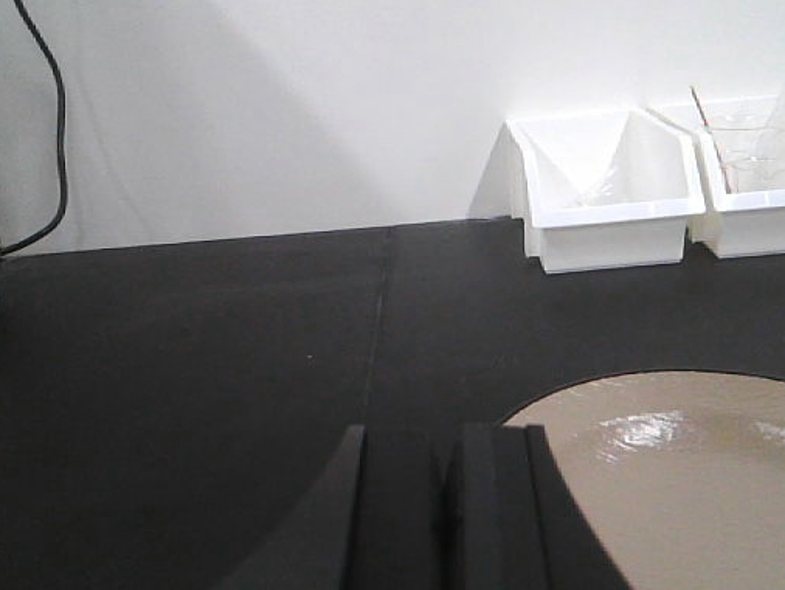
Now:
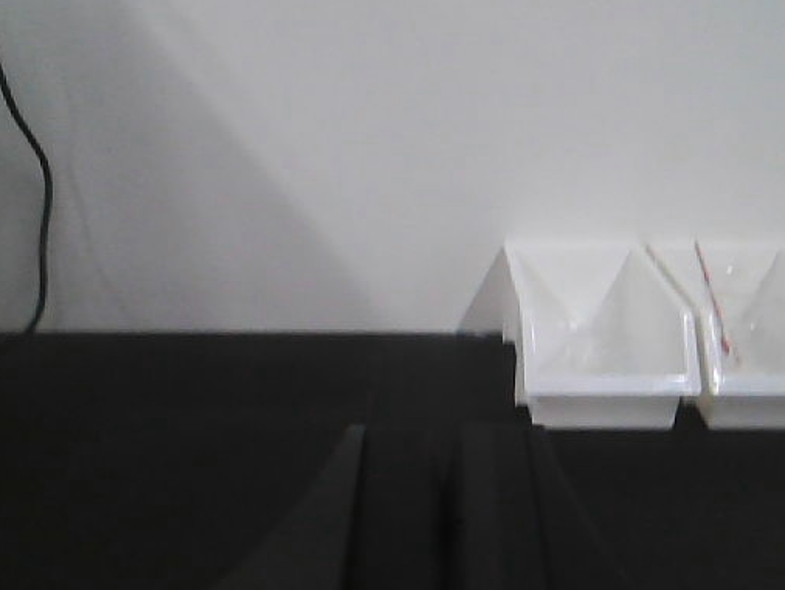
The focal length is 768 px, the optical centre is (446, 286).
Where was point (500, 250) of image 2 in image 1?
[502, 126]
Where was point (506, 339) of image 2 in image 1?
[514, 214]
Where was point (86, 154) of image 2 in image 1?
[94, 63]
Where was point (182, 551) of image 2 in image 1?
[210, 378]
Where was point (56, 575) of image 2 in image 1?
[91, 402]
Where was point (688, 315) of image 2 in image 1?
[687, 141]
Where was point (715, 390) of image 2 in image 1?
[720, 209]
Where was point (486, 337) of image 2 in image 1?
[495, 219]
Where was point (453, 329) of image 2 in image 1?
[463, 215]
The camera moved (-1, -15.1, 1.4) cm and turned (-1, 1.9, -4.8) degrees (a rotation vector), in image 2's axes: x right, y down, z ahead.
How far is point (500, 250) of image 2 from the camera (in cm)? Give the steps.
Same point in image 1: (502, 126)
Lens distortion: small
With the camera's turn undone = (502, 126) rotated by (1, -1.9, 4.8) degrees = (490, 117)
Shift in y = 117 − 250 = -133 px
Pixels from centre = 117 − 286 = -169 px
Depth = (focal length × move down − pixels from centre × move ahead) / shift = (768 × (-15.1) − (-169) × 1.4) / (-133) = (-11596.8 − (-236.6)) / (-133) = -11360.2 / (-133) = 85.4 cm
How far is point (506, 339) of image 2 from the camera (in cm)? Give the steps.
Same point in image 1: (514, 214)
Lens distortion: small
With the camera's turn undone = (514, 214) rotated by (1, -1.9, 4.8) degrees = (495, 206)
Shift in y = 206 − 339 = -133 px
Pixels from centre = 206 − 286 = -80 px
Depth = (focal length × move down − pixels from centre × move ahead) / shift = (768 × (-15.1) − (-80) × 1.4) / (-133) = (-11596.8 − (-112)) / (-133) = -11484.8 / (-133) = 86.4 cm
